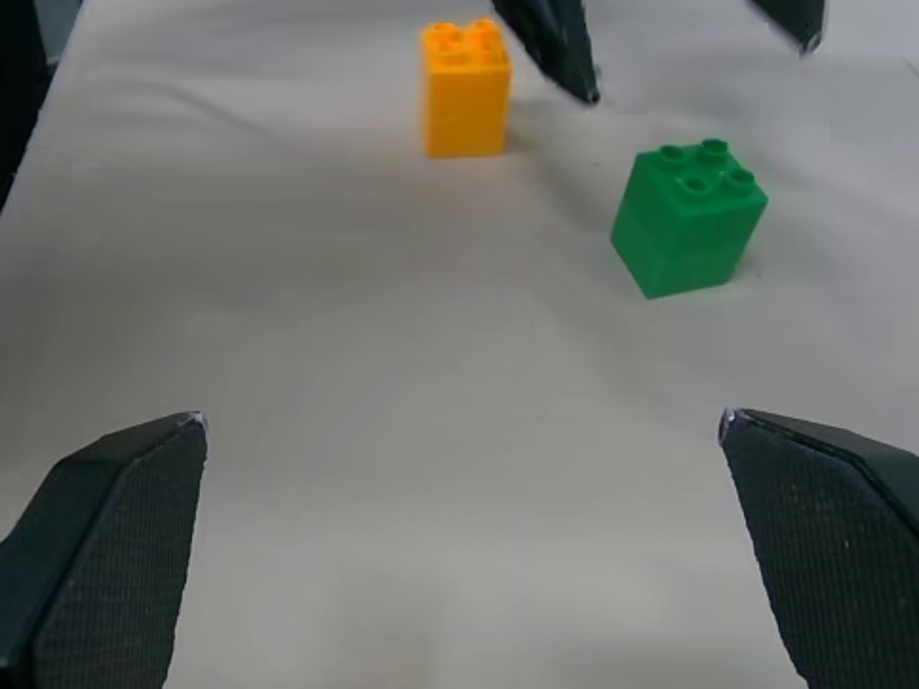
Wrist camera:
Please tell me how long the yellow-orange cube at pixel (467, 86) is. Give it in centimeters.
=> Looks like 5 cm.
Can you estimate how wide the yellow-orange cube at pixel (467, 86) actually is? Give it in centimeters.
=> 3 cm
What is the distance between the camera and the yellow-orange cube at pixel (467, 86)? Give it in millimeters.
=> 267 mm from the camera.
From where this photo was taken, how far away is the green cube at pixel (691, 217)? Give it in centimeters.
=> I'd estimate 22 cm.
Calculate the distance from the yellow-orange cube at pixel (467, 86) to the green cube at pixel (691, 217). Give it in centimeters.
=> I'd say 9 cm.
